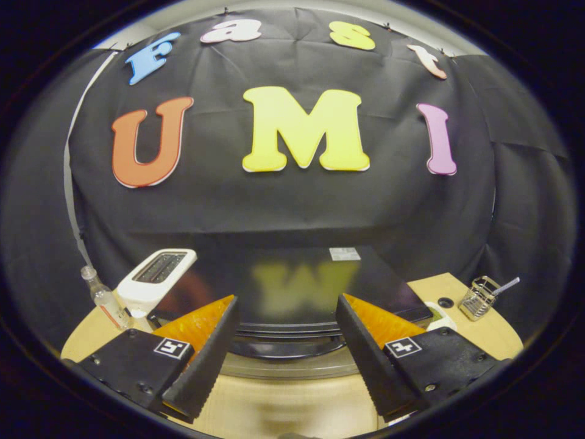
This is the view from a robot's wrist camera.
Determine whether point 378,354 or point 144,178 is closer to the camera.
point 378,354
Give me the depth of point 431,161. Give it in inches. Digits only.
19.9
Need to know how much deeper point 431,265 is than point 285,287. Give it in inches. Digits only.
14.4
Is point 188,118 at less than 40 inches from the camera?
yes
